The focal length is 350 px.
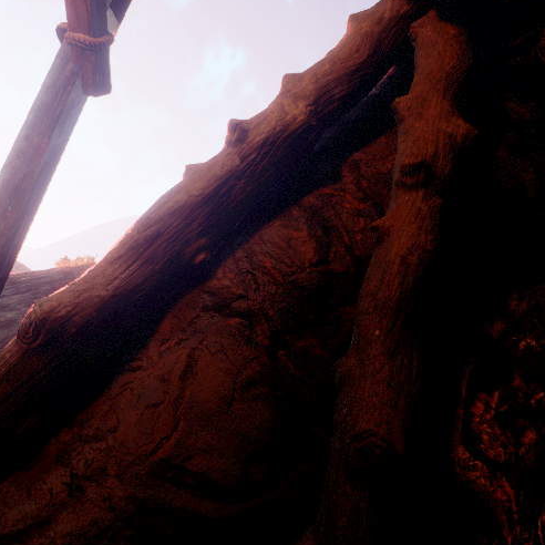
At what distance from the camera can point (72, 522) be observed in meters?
1.55

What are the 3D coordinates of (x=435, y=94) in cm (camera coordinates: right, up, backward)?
(94, 103, -201)

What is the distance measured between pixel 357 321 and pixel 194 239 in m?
0.97

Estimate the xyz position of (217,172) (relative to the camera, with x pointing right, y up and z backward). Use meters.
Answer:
(-0.31, 0.57, -1.97)

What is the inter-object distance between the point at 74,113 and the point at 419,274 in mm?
2565

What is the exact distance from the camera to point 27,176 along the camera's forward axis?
2.27 m

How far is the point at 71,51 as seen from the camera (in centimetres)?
237

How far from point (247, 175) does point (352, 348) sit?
1.12 m

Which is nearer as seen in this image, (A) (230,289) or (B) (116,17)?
(A) (230,289)

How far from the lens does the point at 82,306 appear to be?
1.76 meters

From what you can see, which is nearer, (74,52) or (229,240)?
(229,240)

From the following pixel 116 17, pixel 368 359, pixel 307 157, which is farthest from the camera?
pixel 116 17

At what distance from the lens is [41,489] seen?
5.54 feet

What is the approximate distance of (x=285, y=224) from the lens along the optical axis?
2203 millimetres

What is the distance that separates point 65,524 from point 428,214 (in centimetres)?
213

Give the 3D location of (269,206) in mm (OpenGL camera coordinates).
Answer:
(-19, 435, -2305)

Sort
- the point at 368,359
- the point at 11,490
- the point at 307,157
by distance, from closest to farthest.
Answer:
the point at 368,359 → the point at 11,490 → the point at 307,157

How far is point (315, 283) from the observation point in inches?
80.0

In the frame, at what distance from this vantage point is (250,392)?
1.86m

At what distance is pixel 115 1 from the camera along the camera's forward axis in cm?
256

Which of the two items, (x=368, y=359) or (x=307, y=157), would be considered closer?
(x=368, y=359)

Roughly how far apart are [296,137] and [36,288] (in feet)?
14.0

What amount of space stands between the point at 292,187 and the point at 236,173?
0.50 m
